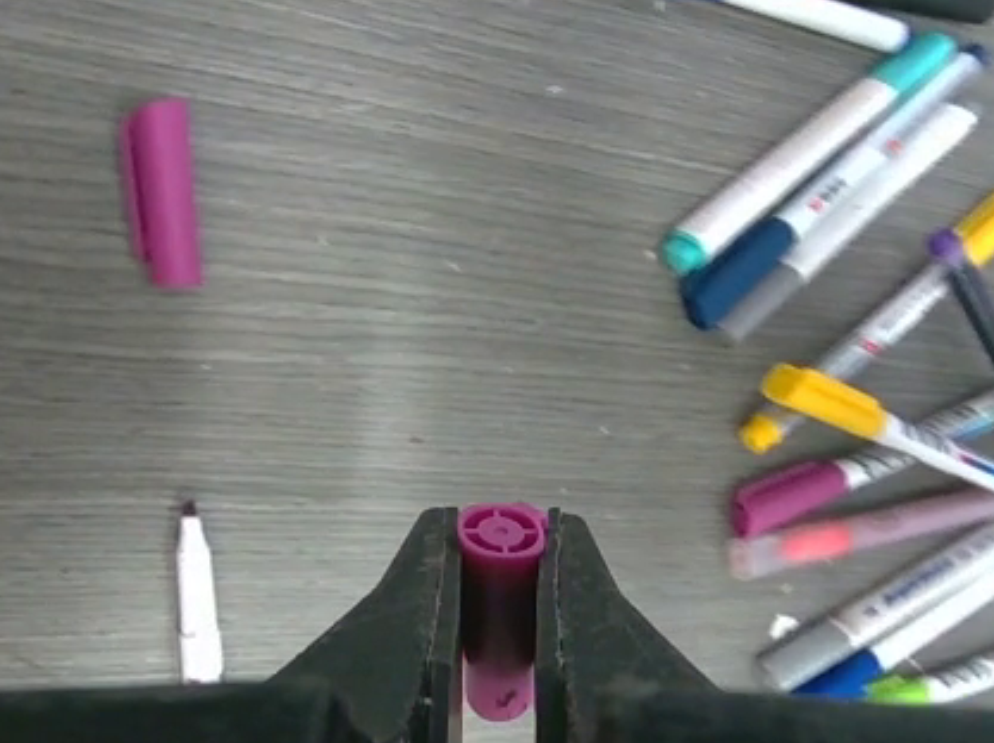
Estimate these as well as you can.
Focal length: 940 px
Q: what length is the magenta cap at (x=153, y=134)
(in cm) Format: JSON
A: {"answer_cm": 4.0}
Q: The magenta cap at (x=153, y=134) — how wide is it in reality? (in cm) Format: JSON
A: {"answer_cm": 1.5}
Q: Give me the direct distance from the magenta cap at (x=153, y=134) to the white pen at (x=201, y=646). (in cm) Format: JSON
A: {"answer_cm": 12.2}
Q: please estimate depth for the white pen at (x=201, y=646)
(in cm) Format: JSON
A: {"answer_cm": 23.0}
